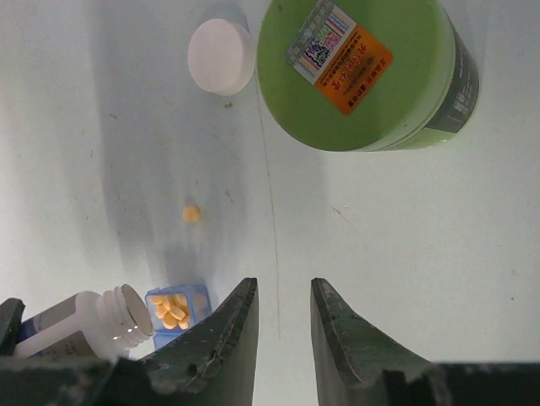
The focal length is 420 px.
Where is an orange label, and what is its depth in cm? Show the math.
Location: (347, 81)
Edges: (336, 57), (373, 86)
Size in the image = √((373 - 336)² + (86 - 57)²) = 47 px
Physical size ≈ 1.2 cm
Depth = focal length · physical size / size in the image = 420 · 1.2 / 47 = 10.7 cm
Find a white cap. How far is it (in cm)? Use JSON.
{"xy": [222, 49], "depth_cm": 23.0}
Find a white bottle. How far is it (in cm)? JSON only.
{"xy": [95, 325], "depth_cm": 22.9}
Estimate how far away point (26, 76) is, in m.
0.335
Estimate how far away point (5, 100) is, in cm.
35.4
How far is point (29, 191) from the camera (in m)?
0.360
